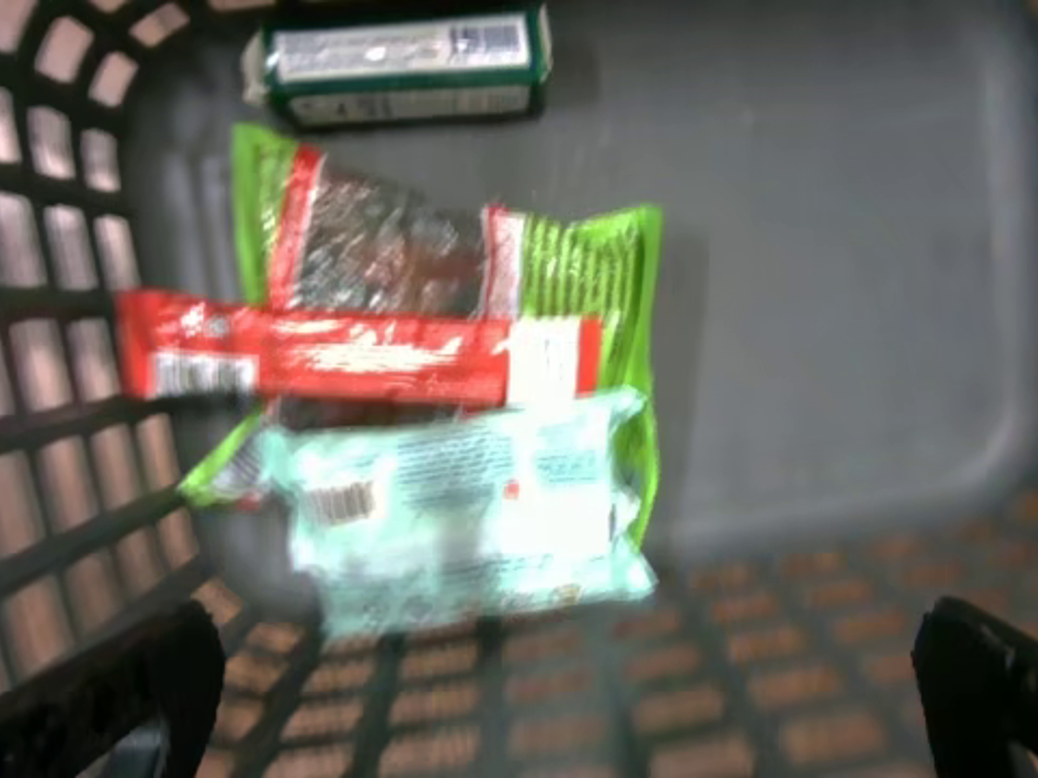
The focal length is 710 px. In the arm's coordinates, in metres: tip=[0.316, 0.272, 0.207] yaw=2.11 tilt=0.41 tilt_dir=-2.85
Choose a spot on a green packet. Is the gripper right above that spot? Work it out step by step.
Green packet: pixel (463, 517)
Going straight down, the gripper lands at: (524, 461)
Gap right in the picture ≈ -0.020 m
Gap up in the picture ≈ -0.020 m
Picture right, in the arm's axes = (cos(yaw), sin(yaw)) = (cos(2.11), sin(2.11)) = (-0.513, 0.858)
Picture up, in the arm's axes = (-sin(yaw), cos(yaw)) = (-0.858, -0.513)
Move = gap right × picture right + gap up × picture up = -0.020 × (-0.513, 0.858) + (-0.020) × (-0.858, -0.513) = (0.027, -0.007) m
Target = tip + move = (0.316, 0.272) + (0.027, -0.007) = (0.343, 0.265) m
Distance to move = √(0.027² + (-0.007)²) = 0.028 m
Lined up (within 0.02 m)? 0.028 ≥ 0.02, so no
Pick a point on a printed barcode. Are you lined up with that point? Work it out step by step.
Printed barcode: pixel (189, 374)
Going straight down, the gripper lands at: (524, 461)
Gap right in the picture ≈ -0.109 m
Gap up in the picture ≈ 0.029 m
Picture right, in the arm's axes = (cos(yaw), sin(yaw)) = (cos(2.11), sin(2.11)) = (-0.513, 0.858)
Picture up, in the arm's axes = (-sin(yaw), cos(yaw)) = (-0.858, -0.513)
Move = gap right × picture right + gap up × picture up = -0.109 × (-0.513, 0.858) + 0.029 × (-0.858, -0.513) = (0.031, -0.108) m
Target = tip + move = (0.316, 0.272) + (0.031, -0.108) = (0.347, 0.164) m
Distance to move = √(0.031² + (-0.108)²) = 0.112 m
Lined up (within 0.02 m)? 0.112 ≥ 0.02, so no
